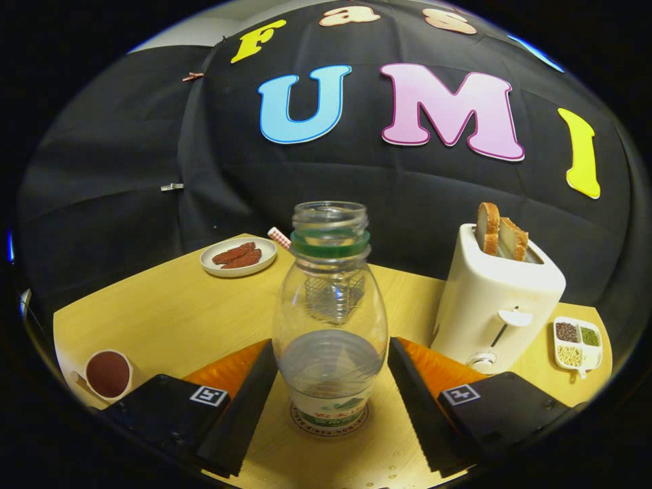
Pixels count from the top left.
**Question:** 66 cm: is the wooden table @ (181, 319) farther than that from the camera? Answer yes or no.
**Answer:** no

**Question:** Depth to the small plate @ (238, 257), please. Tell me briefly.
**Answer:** The depth is 51.3 cm.

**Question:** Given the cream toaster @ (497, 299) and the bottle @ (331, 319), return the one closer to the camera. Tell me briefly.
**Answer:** Going with the bottle.

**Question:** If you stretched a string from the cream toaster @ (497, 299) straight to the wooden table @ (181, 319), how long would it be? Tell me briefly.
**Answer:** The distance is about 44.6 cm.

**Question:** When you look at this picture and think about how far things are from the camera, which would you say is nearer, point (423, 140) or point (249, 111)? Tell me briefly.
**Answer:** Point (423, 140) is closer.

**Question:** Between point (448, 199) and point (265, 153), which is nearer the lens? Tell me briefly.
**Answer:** Point (448, 199) is nearer the lens.

